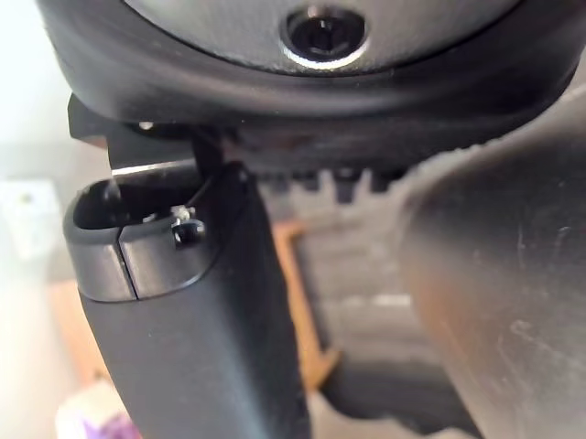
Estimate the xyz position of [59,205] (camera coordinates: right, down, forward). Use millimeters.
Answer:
(-575, -44, 660)

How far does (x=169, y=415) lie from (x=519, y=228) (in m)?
0.12

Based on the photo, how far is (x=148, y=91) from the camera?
0.05m

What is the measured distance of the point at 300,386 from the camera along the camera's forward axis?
87 millimetres

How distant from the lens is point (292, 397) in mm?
81

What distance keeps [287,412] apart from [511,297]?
0.08 meters

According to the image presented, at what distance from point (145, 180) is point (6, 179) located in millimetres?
804

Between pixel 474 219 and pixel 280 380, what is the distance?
0.314 ft

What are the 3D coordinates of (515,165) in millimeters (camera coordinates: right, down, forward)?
(83, -22, 106)

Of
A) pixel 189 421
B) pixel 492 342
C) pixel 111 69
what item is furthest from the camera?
pixel 492 342

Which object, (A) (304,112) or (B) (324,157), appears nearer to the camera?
(A) (304,112)

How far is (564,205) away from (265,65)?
100mm

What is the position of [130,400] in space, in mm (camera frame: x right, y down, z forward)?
(-40, 42, 65)

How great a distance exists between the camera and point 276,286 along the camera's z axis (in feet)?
0.26

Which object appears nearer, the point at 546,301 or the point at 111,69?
the point at 111,69

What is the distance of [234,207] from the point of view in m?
0.06

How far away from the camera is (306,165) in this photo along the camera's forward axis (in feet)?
0.26

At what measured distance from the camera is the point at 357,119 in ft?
0.17

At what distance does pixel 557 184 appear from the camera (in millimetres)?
90

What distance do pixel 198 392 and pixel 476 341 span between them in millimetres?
101

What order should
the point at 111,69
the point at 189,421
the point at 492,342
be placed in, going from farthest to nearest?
the point at 492,342, the point at 189,421, the point at 111,69

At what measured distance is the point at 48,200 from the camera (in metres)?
0.65

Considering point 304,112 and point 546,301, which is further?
point 546,301
